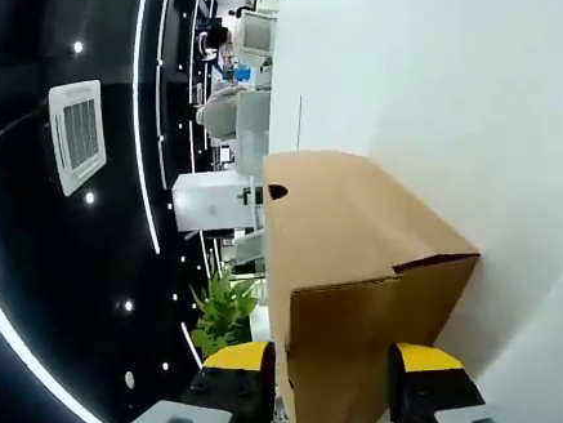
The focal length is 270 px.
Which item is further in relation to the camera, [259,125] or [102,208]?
[102,208]

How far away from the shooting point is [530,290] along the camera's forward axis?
0.077 m

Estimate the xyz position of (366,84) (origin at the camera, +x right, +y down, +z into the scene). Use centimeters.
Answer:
(7.6, -12.1, 22.8)

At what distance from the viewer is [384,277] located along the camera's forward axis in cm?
9.2

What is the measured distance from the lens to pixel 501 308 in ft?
0.305

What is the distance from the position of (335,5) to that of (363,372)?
0.399m

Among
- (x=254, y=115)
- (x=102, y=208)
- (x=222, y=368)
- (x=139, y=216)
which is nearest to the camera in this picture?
(x=222, y=368)

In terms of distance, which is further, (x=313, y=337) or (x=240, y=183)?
(x=240, y=183)

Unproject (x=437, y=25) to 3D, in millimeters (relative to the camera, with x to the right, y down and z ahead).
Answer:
(91, -119, 119)

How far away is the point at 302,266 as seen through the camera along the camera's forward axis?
0.321 ft

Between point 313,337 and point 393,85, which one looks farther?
point 393,85

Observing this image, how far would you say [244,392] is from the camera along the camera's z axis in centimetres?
6.9

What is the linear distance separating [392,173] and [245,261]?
2.825 metres

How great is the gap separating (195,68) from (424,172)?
6.572 metres

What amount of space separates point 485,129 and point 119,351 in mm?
3966

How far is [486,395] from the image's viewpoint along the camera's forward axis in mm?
91

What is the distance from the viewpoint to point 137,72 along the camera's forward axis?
3.435m

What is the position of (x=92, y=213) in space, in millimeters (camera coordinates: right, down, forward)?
(-2269, -6, 2652)

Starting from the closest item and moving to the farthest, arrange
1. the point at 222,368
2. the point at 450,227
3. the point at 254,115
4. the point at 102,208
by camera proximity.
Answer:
the point at 222,368, the point at 450,227, the point at 254,115, the point at 102,208

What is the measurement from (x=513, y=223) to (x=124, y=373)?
405.7cm

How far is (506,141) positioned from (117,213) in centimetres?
398.4

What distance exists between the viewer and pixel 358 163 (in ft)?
0.719

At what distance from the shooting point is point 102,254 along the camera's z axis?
9.245 feet
